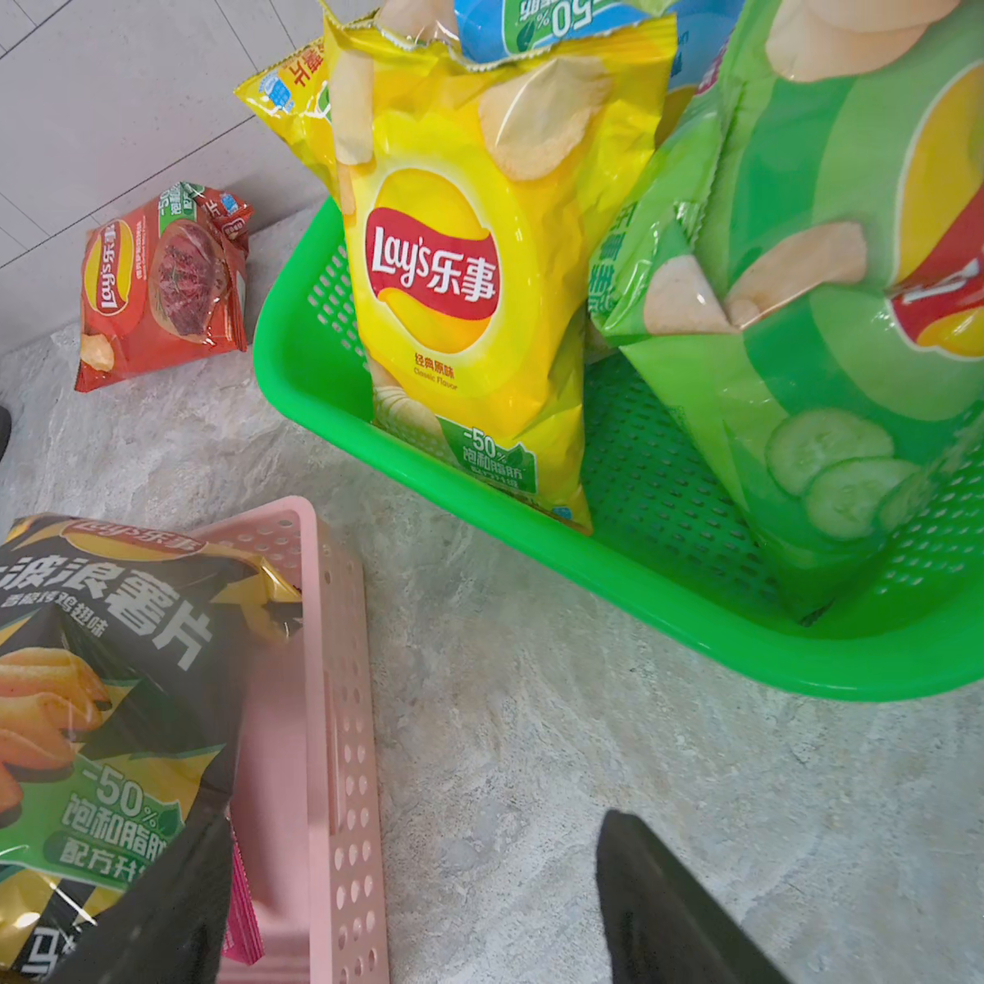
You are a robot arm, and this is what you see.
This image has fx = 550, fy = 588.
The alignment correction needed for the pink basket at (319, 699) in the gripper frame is 4.8 cm left and 10.3 cm down.
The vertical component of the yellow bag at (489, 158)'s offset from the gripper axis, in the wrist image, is 10.7 cm up.
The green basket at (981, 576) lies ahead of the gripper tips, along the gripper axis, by 8.4 cm.
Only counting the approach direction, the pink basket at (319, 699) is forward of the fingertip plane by 13.8 cm.
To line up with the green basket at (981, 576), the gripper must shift right.
